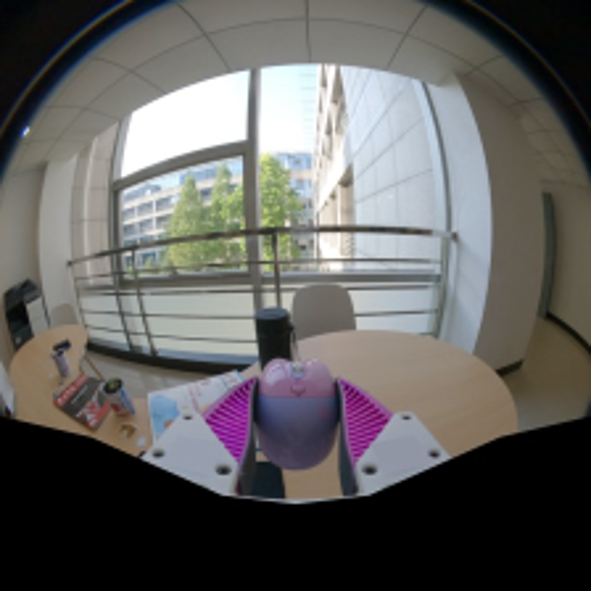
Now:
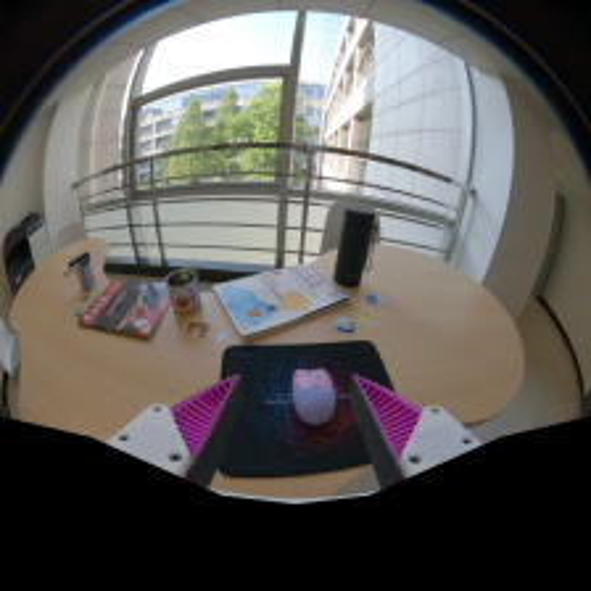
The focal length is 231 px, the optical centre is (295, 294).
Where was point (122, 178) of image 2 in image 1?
[110, 264]
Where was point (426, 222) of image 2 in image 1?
[413, 285]
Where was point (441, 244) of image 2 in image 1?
[432, 303]
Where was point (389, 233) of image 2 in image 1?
[371, 306]
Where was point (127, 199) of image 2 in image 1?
[116, 286]
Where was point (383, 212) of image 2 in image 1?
[362, 285]
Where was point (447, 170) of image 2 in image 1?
[426, 220]
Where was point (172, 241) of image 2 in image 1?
[159, 332]
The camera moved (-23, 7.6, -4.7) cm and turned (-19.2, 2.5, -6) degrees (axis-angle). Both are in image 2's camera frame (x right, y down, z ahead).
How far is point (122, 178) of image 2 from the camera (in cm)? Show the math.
In image 1: (110, 264)
Lens distortion: too large to triangulate
Estimated depth: about 148.9 cm
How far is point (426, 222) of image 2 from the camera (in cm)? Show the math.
In image 1: (413, 285)
Lens distortion: too large to triangulate
Estimated depth: about 160.9 cm
